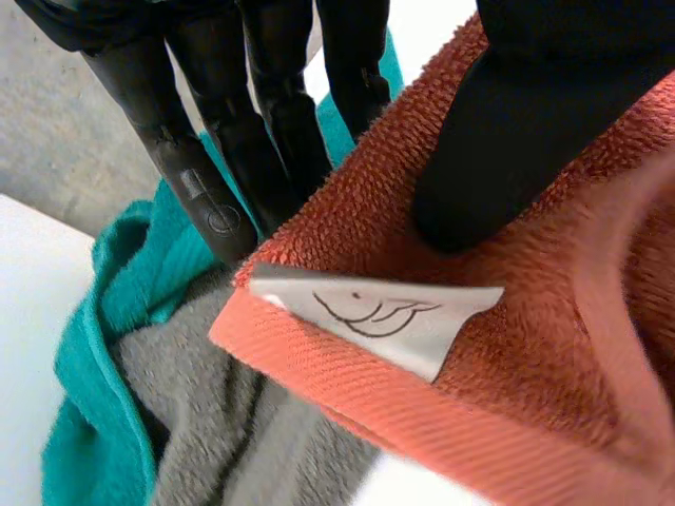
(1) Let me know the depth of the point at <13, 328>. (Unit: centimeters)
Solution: approximately 32.3 centimeters
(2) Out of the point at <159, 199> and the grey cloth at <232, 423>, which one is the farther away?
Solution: the point at <159, 199>
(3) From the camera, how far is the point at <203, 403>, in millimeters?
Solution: approximately 181 millimeters
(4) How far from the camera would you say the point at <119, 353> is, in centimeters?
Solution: approximately 21.8 centimeters
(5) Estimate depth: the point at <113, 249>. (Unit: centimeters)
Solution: approximately 23.9 centimeters
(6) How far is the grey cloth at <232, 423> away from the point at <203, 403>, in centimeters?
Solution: approximately 1.6 centimeters
